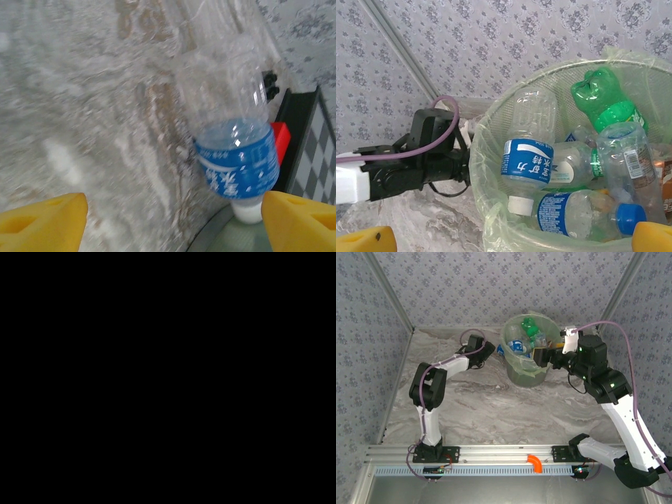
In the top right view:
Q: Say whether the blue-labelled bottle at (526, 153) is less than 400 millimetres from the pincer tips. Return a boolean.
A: true
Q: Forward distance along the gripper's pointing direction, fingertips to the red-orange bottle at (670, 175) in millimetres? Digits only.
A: 177
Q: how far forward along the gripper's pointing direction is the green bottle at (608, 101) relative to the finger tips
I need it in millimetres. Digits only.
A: 237
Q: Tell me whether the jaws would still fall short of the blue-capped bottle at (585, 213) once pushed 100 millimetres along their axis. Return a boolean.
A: true
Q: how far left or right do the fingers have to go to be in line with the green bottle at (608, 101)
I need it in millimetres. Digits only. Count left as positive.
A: -125
